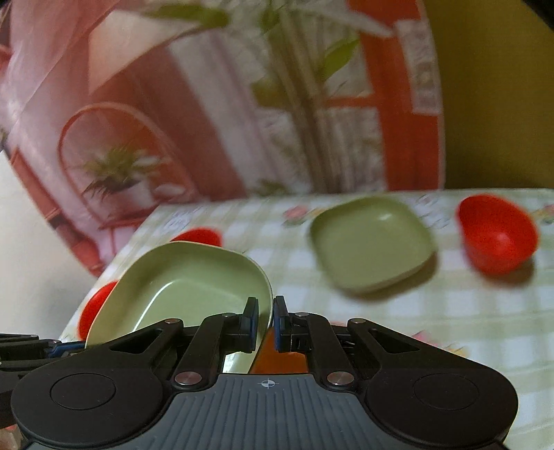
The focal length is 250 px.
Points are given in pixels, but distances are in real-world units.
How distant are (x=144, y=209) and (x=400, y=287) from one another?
0.661 m

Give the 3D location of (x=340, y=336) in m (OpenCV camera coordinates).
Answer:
(0.026, 0.034, 0.084)

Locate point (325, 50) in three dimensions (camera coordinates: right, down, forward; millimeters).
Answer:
(88, -272, 297)

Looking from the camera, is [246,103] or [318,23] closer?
[318,23]

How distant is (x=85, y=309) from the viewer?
13.35 inches

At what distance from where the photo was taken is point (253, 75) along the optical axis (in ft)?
1.173

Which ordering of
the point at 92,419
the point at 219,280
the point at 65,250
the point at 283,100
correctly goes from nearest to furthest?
the point at 92,419, the point at 219,280, the point at 283,100, the point at 65,250

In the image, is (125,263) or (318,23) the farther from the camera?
(125,263)

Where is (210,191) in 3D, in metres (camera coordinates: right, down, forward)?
(-0.124, -0.110, 0.588)

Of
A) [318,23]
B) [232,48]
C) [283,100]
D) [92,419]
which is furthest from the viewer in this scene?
[283,100]

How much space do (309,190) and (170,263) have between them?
14.79 inches

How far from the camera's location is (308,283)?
31.1 cm

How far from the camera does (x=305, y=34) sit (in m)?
0.286

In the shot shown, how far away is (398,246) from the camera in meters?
0.297

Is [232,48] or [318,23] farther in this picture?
[232,48]

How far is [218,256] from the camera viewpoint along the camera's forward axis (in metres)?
0.184

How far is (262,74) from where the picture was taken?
353mm

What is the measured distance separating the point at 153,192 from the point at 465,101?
0.701m

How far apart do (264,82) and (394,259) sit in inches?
12.75

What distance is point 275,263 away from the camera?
0.355 meters

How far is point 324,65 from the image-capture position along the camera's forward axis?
31.6cm

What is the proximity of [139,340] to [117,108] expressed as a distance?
54.3cm

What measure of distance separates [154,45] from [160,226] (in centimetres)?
38.3
